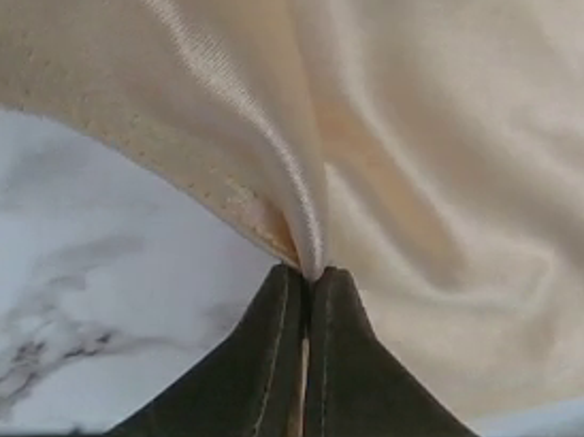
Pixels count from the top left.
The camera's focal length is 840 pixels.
Looking at the surface at column 5, row 344 and the surface at column 261, row 18, the one further back is the surface at column 5, row 344.
Of the surface at column 388, row 252 and the surface at column 357, row 403, the more distant from the viewpoint is the surface at column 388, row 252.
Along the camera's viewing axis, the surface at column 582, row 295 is 9.4 inches out.
The surface at column 209, row 280 sits 9.0 inches from the camera.
The depth of the surface at column 73, row 348 is 9.4 inches.
From the surface at column 73, row 348 to the surface at column 261, row 18 it is 4.4 inches.
